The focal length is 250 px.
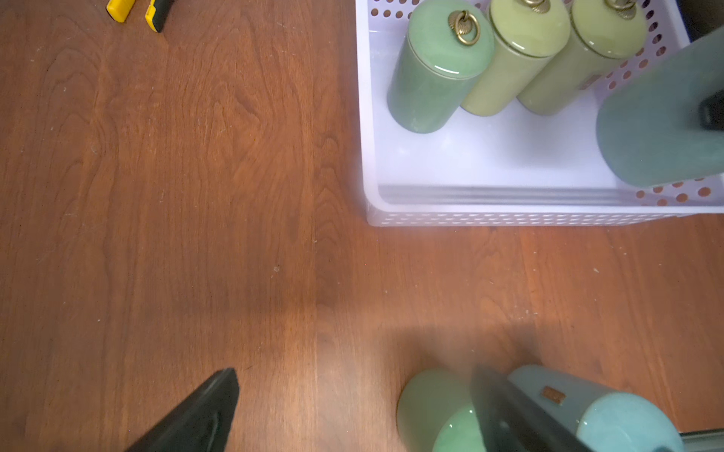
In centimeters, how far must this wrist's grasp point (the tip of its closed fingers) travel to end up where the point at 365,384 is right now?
16.9

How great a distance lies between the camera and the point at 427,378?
0.23 metres

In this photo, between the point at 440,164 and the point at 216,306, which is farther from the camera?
the point at 440,164

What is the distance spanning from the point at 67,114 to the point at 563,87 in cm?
52.2

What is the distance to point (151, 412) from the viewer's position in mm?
215

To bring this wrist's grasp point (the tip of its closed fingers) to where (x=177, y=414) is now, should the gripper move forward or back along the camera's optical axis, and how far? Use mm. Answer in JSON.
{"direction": "back", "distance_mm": 27}

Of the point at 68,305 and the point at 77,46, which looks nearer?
the point at 68,305

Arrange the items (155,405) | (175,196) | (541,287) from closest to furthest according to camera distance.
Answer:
1. (155,405)
2. (175,196)
3. (541,287)

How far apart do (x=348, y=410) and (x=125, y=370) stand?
19.8 cm

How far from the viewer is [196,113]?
273mm

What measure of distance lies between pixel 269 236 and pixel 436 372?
0.663 feet

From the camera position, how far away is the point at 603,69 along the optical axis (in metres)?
0.25

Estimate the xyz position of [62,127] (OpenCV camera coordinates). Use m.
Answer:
(-0.296, -0.098, 0.254)

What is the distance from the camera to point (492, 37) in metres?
0.23

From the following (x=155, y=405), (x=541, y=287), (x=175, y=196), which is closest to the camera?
(x=155, y=405)

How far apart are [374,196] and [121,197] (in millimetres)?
250

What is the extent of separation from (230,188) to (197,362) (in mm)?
155

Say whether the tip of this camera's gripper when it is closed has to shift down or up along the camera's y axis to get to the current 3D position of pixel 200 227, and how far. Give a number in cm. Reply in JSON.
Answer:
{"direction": "up", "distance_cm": 5.3}

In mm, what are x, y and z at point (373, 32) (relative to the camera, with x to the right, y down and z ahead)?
(21, -234, 318)

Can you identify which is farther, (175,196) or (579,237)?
(579,237)

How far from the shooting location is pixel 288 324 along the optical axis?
242mm

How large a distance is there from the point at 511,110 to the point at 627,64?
132 millimetres

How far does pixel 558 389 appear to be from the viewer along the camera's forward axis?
20.4 centimetres

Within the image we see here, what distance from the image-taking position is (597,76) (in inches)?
10.27

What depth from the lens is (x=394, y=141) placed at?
0.29m

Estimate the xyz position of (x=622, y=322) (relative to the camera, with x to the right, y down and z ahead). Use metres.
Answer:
(0.296, 0.097, 0.282)

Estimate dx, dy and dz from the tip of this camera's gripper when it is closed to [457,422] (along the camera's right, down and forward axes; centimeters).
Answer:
(6.4, 6.4, 6.5)
